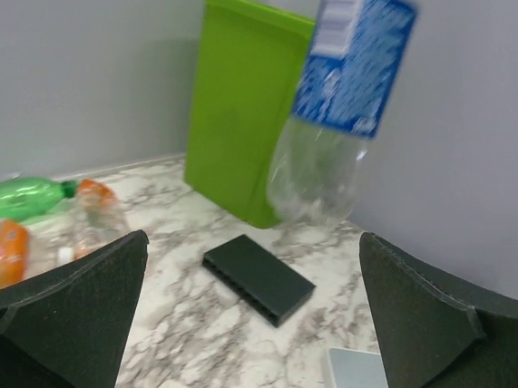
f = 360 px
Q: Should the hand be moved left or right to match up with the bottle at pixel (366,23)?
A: From what I can see, right.
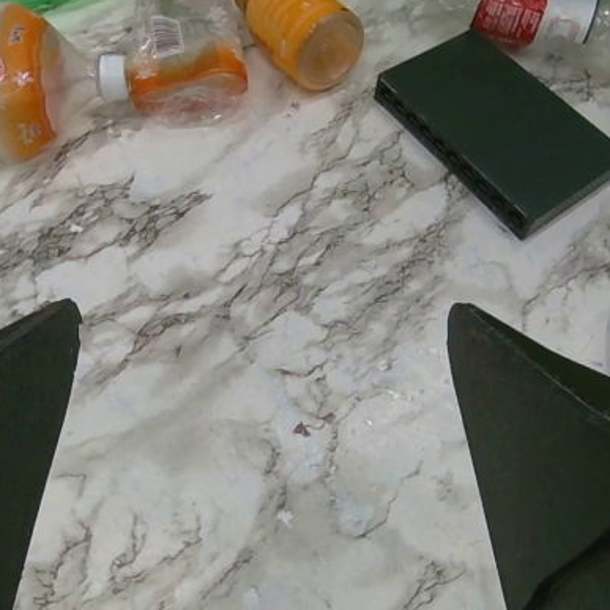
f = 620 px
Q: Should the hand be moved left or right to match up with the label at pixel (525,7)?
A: From what I can see, right.
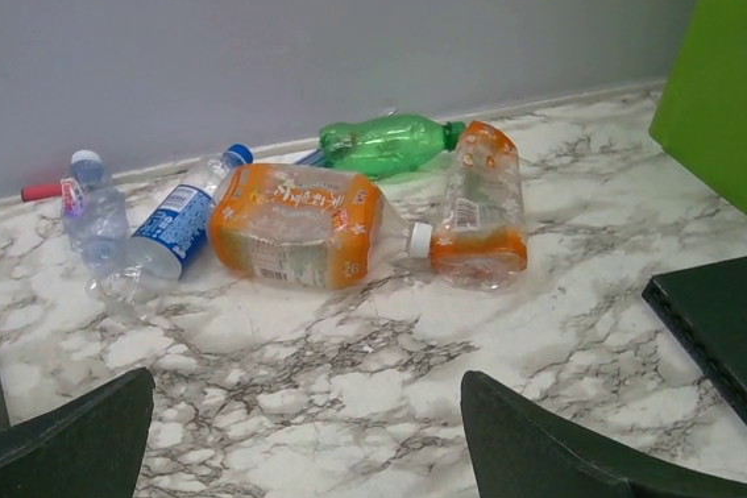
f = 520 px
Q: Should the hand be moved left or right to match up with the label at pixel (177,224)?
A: From what I can see, left.
